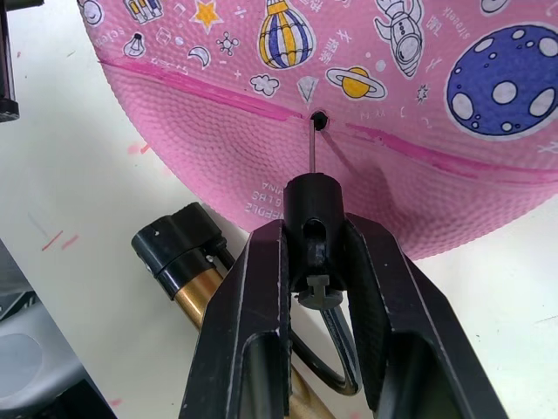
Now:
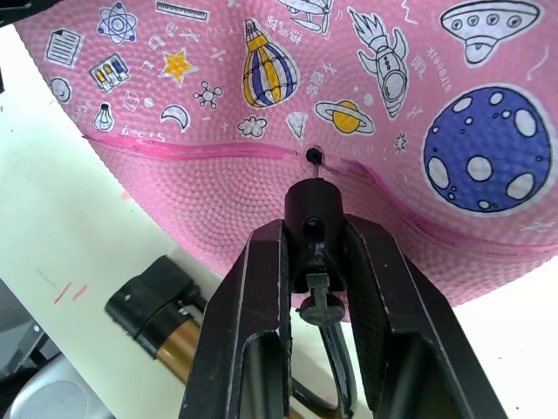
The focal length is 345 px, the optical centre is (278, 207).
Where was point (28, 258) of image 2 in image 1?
[21, 204]
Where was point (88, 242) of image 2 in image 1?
[85, 192]
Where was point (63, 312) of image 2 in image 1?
[50, 259]
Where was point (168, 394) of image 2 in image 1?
[147, 348]
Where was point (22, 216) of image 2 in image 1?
[20, 161]
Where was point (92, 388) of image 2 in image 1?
[70, 338]
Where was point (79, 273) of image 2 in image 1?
[72, 222]
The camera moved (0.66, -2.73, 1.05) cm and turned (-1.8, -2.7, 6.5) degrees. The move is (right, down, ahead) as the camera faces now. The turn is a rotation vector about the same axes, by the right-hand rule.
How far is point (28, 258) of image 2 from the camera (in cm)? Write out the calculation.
Match in image 1: (21, 204)
Lens distortion: small
Without the rotation = (21, 204) rotated by (1.8, 2.7, -6.5) degrees = (46, 221)
Shift in y = 221 - 258 = -37 px
Pixels from centre = 221 - 207 = 14 px
Depth = (focal length · move down - pixels from centre · move ahead) / shift = (345 · (-2.73) - 14 · 1.05) / (-37) = (-941.85 - 14.7) / (-37) = -956.55 / (-37) = 25.9 cm
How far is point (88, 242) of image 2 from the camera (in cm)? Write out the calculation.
Match in image 1: (85, 192)
Lens distortion: small
Without the rotation = (85, 192) rotated by (1.8, 2.7, -6.5) degrees = (105, 202)
Shift in y = 202 - 242 = -40 px
Pixels from centre = 202 - 207 = -5 px
Depth = (focal length · move down - pixels from centre · move ahead) / shift = (345 · (-2.73) - (-5) · 1.05) / (-40) = (-941.85 - (-5.25)) / (-40) = -936.6 / (-40) = 23.4 cm
